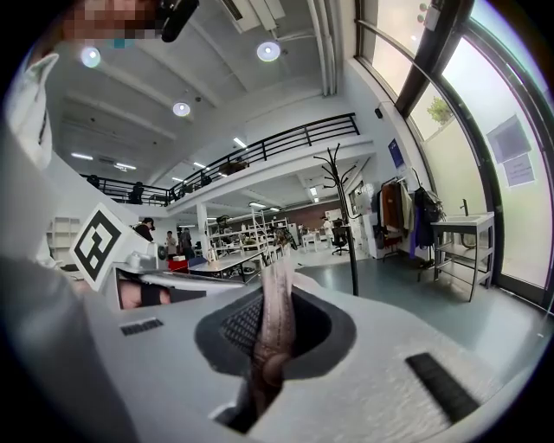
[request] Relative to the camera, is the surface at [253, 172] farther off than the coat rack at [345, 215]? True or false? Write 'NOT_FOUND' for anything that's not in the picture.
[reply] True
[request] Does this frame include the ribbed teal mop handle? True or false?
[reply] False
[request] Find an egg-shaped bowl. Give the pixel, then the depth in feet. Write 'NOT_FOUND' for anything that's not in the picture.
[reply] NOT_FOUND
